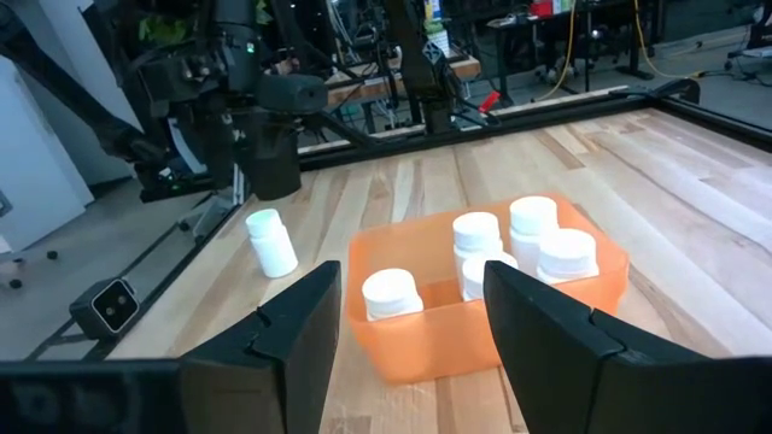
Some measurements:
### What side-to-side motion aligns the claw with the bottle located at <269, 236>?
Left: 13.6 cm.

### Say whether the white cap located at <534, 209> is less than 26 cm from the pincer tips. True or false?
True.

### Determine the vertical component, in the gripper camera image, of the orange basket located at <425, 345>'s offset from the gripper's pointing line.
Down: 11.2 cm.

### what's the forward distance to the orange basket from the fingertips along the gripper's axis
~11.2 cm.

### Forward gap along the gripper's pointing direction between gripper tips and the bottle located at <269, 236>?
~29.4 cm.

